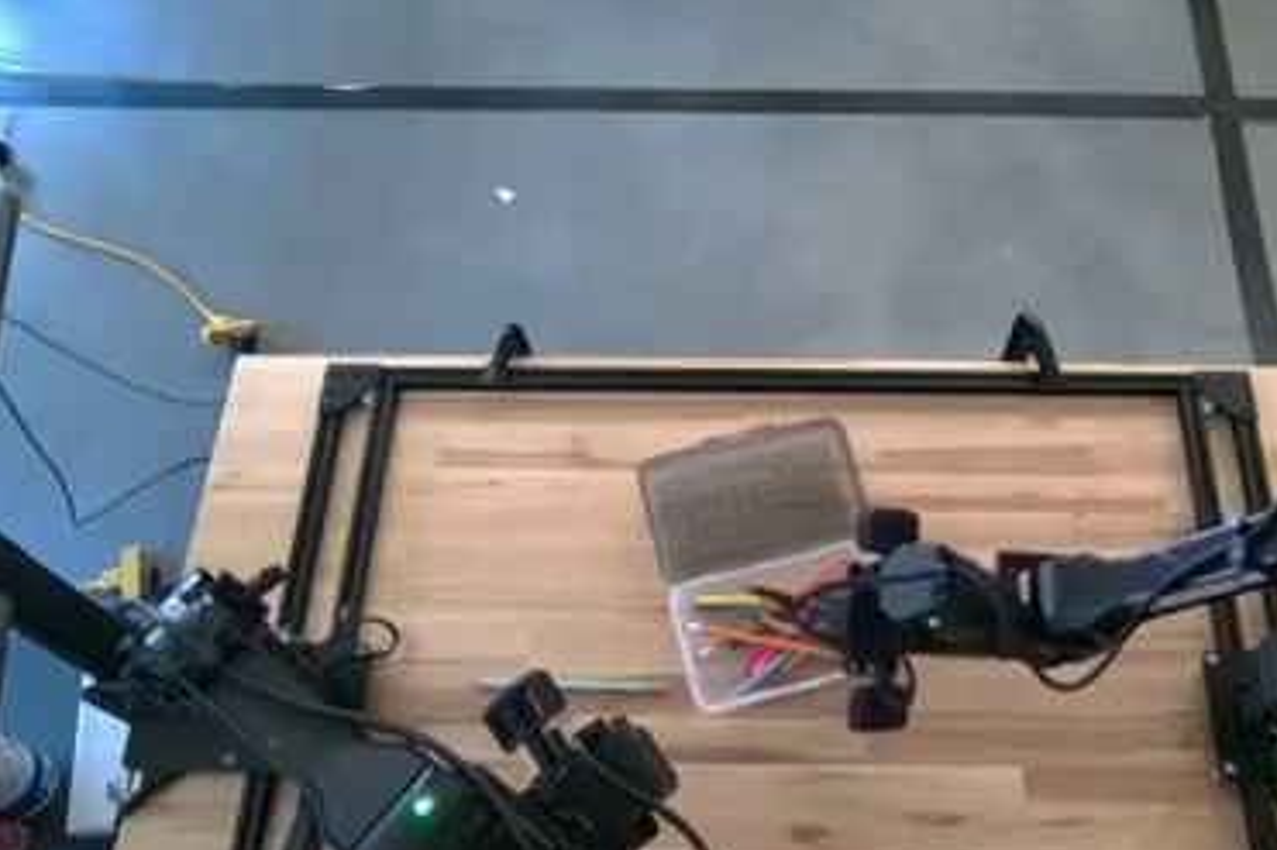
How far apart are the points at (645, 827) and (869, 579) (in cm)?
32.5
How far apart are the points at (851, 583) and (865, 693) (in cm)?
9.4
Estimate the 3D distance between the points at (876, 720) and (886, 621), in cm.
9.1
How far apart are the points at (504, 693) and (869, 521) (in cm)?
36.3
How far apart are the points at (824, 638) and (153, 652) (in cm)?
53.7
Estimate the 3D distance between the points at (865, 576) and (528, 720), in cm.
35.4
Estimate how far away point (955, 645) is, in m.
0.87
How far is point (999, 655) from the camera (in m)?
0.86
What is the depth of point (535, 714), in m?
0.68
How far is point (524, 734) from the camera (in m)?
0.68
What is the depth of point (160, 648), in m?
0.59
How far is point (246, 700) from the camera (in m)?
0.57
